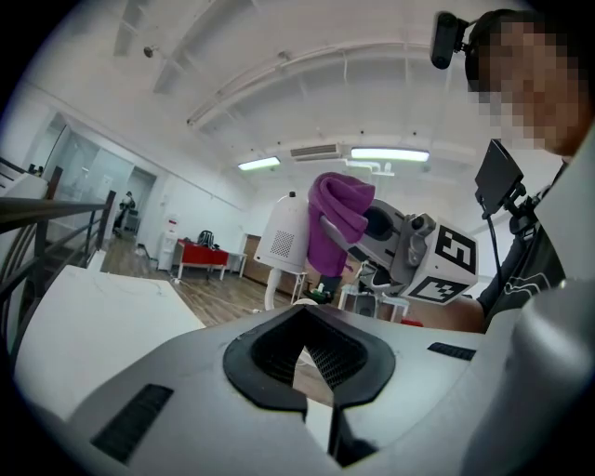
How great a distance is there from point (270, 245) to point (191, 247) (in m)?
3.334

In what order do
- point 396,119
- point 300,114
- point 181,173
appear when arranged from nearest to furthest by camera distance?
point 396,119 < point 300,114 < point 181,173

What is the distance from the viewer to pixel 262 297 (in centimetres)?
308.5

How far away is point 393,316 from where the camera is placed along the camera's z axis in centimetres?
248.6

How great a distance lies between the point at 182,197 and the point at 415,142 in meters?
5.090

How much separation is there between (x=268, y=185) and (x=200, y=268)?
11.414ft

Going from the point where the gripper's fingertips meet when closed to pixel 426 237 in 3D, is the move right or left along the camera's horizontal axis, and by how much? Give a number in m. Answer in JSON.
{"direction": "right", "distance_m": 0.151}

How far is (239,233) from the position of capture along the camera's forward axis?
454.6 centimetres

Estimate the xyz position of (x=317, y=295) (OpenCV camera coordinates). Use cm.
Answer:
(30.8, 118.0, 267.0)

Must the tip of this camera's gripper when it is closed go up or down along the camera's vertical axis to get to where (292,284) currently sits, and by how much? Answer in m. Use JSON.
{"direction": "down", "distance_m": 1.261}

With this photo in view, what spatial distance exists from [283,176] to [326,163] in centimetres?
189.6

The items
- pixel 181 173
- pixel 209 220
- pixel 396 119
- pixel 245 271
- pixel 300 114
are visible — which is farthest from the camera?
pixel 245 271

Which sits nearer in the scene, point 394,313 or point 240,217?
point 394,313

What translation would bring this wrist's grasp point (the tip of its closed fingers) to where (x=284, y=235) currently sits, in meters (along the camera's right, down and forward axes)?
(-0.030, -0.054, 0.069)

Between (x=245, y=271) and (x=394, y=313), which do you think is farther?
(x=245, y=271)

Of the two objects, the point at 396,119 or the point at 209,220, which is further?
the point at 209,220

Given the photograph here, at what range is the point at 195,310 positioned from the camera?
1.656 meters

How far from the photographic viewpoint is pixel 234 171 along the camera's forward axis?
4013 millimetres

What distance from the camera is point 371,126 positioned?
6.345 ft

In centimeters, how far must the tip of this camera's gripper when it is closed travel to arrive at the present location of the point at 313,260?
10.4

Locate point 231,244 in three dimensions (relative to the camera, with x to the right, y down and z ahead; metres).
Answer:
(-2.290, 0.293, 4.321)

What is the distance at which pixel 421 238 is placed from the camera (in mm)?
150

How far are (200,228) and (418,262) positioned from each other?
14.046ft

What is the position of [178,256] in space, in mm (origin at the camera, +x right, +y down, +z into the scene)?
(-3107, 505, 2844)

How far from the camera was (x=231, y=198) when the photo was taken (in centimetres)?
409.1

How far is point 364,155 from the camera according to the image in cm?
201.5

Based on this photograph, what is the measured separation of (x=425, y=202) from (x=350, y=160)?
7.328ft
